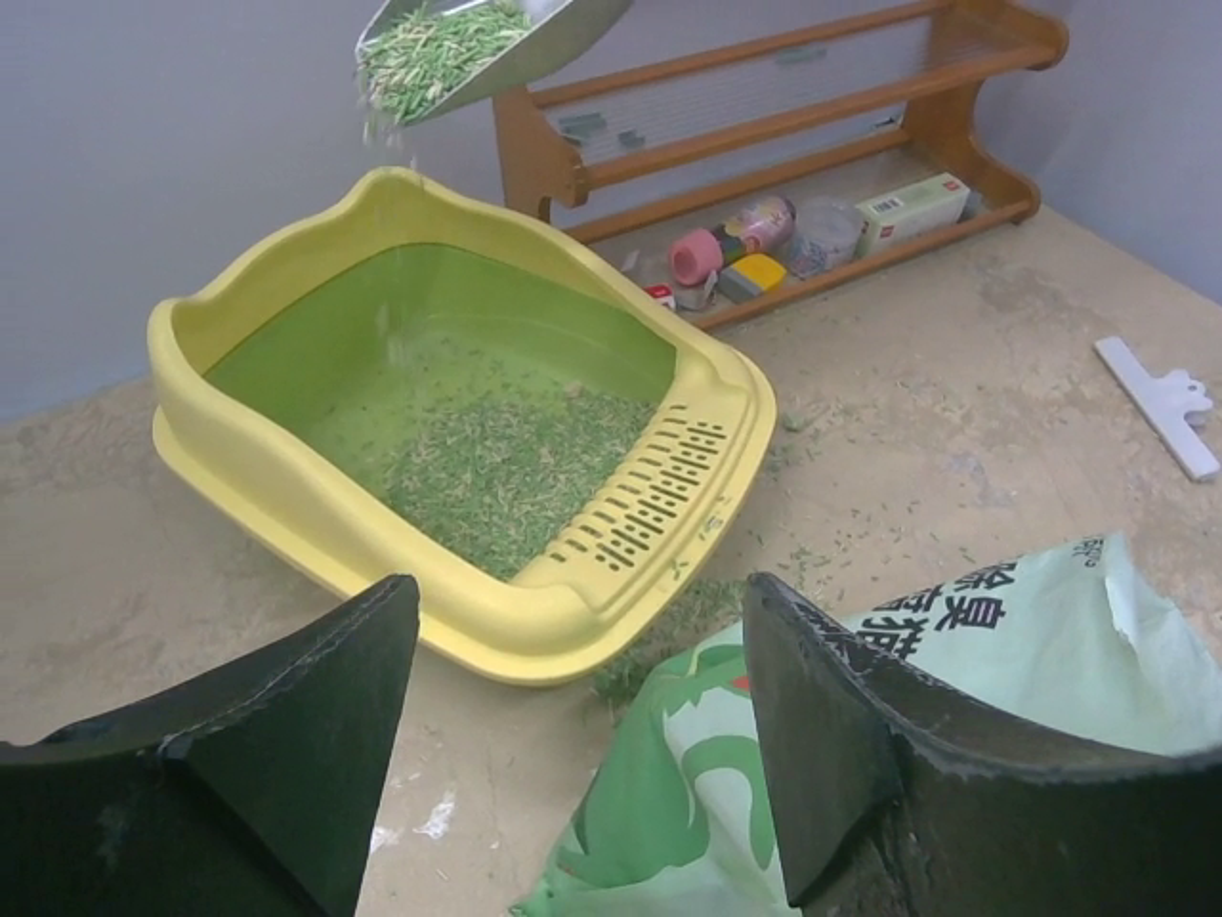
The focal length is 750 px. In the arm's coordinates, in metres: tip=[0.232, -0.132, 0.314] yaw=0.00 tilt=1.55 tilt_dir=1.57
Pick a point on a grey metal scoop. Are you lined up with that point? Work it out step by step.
Grey metal scoop: pixel (566, 27)
Spot straight below the gripper: (609, 872)
Gap right in the image ≈ -0.012 m
Gap up in the image ≈ 0.238 m
Image right, in the arm's axes = (cos(yaw), sin(yaw)) = (cos(0.00), sin(0.00)) = (1.000, 0.000)
Image up, in the arm's axes = (-sin(yaw), cos(yaw)) = (0.000, 1.000)
Move = gap right × image right + gap up × image up = -0.012 × (1.000, 0.000) + 0.238 × (0.000, 1.000) = (-0.012, 0.238) m
Target = tip + move = (0.232, -0.132) + (-0.012, 0.238) = (0.220, 0.106) m
Length of the move = √((-0.012)² + 0.238²) = 0.238 m
Lined up (within 0.02 m)? 0.238 ≥ 0.02, so no
